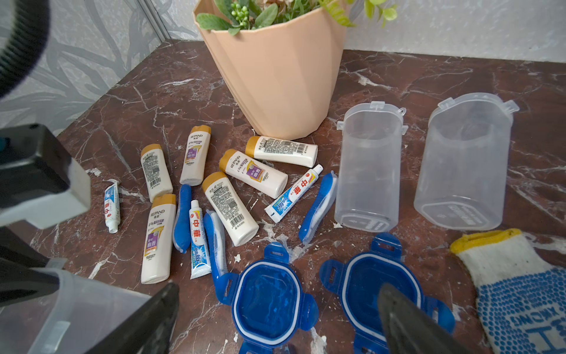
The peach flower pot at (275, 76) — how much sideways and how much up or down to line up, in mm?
3 mm to the left; 83 mm up
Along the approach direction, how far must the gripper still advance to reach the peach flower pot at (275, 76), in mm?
roughly 201 mm
